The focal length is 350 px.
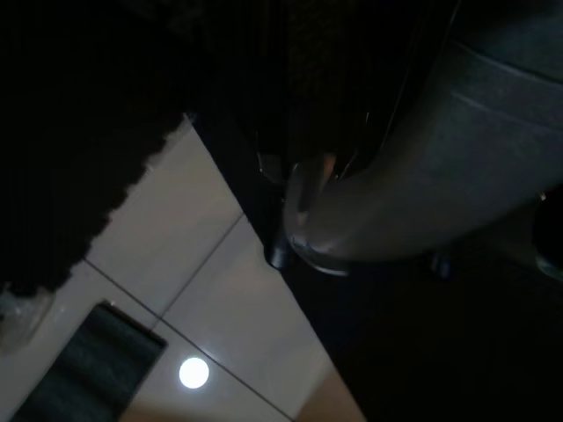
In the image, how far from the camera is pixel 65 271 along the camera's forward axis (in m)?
0.543

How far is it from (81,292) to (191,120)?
12.85 inches

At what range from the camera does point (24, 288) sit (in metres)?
0.504

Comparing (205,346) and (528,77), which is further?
(205,346)

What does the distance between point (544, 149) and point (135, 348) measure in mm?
596

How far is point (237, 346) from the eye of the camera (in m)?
0.593

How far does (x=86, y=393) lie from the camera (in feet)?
1.756

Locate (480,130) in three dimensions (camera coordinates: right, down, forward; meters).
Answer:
(0.054, -0.024, 0.096)

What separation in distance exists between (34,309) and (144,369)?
0.622ft

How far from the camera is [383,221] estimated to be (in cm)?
14.5

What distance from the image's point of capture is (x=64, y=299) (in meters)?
0.548

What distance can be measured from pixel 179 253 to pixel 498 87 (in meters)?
0.550

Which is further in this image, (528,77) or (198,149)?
(198,149)

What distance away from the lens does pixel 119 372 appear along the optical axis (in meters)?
0.547

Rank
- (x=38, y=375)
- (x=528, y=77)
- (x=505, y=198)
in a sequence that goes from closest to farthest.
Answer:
(x=528, y=77) < (x=505, y=198) < (x=38, y=375)

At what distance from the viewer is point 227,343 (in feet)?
1.938

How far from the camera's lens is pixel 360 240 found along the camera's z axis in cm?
18.3

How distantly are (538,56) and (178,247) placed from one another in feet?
1.828

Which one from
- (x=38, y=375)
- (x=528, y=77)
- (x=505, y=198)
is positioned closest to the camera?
(x=528, y=77)

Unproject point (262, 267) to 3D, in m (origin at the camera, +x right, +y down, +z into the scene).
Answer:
(-0.036, 0.085, 0.601)

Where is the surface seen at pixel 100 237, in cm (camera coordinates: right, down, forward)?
(-29.4, 3.2, 56.2)

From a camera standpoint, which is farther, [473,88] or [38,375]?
[38,375]

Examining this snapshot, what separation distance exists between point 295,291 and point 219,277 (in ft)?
0.432
